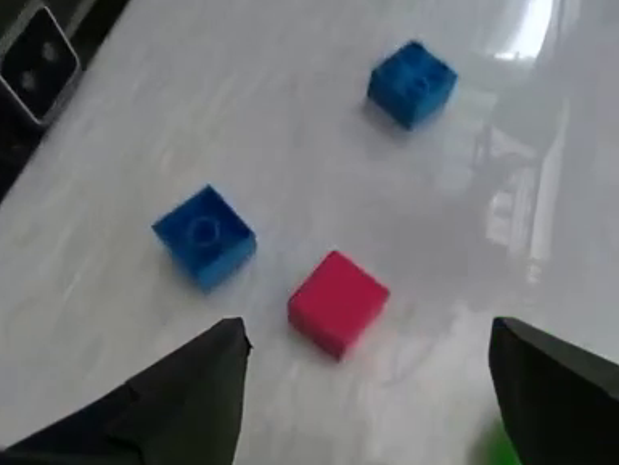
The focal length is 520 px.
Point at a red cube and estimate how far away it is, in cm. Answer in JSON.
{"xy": [336, 303], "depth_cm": 20.5}
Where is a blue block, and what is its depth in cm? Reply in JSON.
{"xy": [412, 82], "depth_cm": 25.7}
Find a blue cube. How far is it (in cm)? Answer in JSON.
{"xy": [208, 238], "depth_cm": 22.3}
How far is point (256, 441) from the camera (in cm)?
21.5
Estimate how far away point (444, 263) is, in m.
0.247
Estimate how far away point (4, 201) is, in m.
0.248
